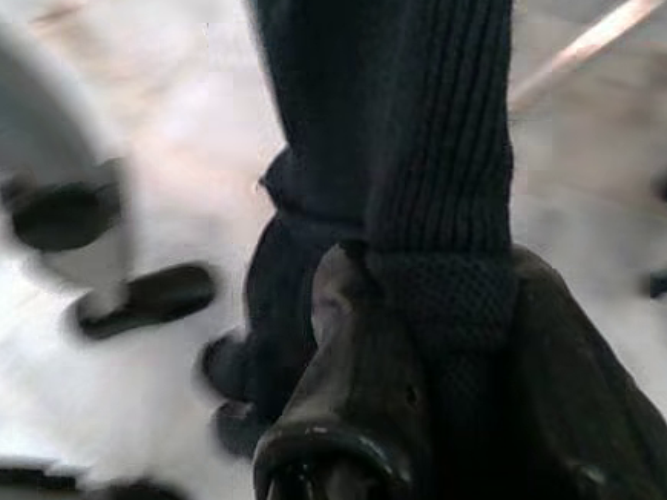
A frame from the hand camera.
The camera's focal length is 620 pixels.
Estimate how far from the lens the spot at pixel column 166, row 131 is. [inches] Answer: 34.6
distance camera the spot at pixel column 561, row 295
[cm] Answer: 6.8
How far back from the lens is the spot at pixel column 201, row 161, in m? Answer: 0.870
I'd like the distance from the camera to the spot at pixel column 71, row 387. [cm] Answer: 76.1
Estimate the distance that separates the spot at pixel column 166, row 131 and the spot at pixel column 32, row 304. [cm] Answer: 28.9
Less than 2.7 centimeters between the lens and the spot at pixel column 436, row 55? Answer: no
